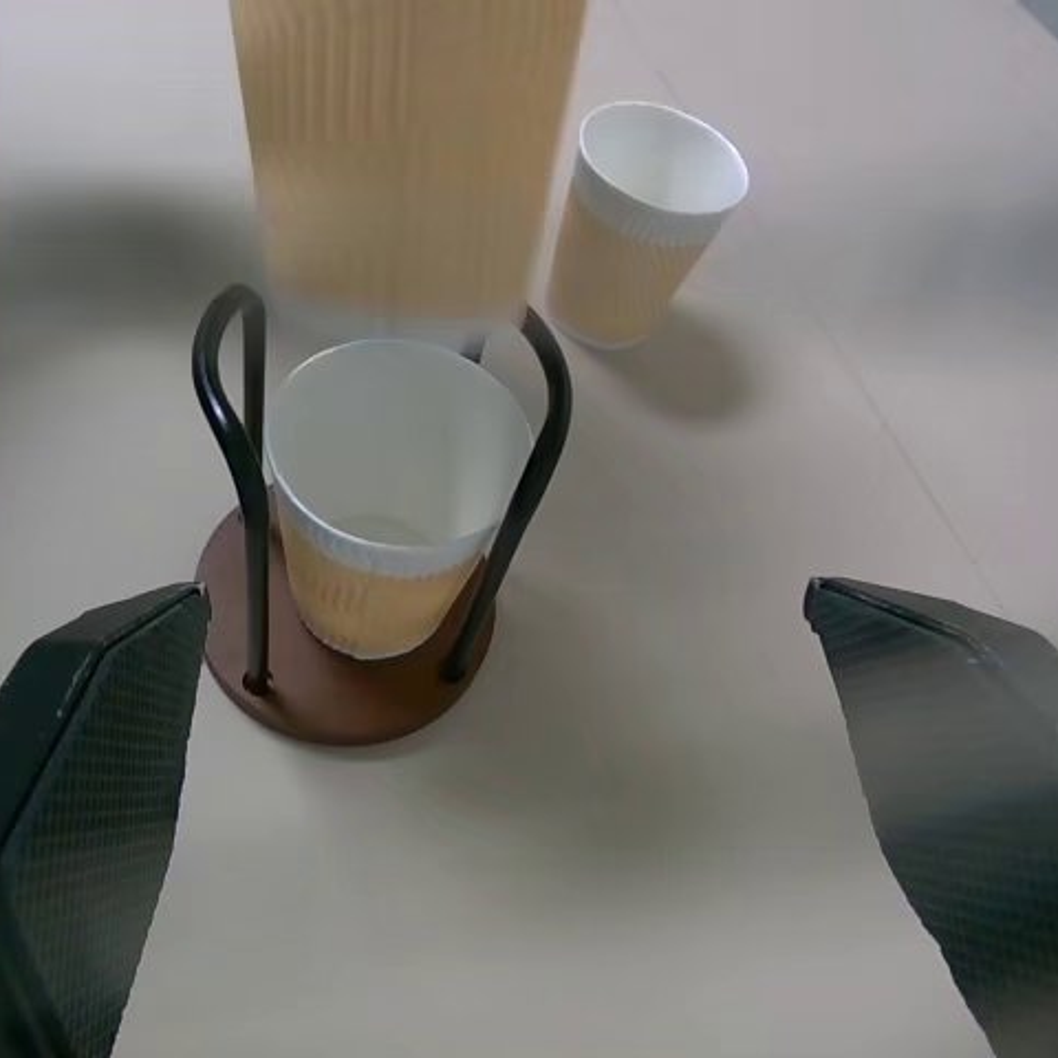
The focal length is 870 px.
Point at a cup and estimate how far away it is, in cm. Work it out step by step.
Position in the image: (662, 177)
Endpoints: (625, 346), (673, 109)
Apparent size = sqrt((673 - 625)**2 + (346 - 109)**2) = 242 px
Physical size ~ 10.2 cm
Depth = focal length * physical size / apparent size = 870 * 10.2 / 242 = 36.7 cm
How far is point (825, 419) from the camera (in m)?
0.41
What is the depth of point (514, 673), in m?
0.31
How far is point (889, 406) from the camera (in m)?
0.42
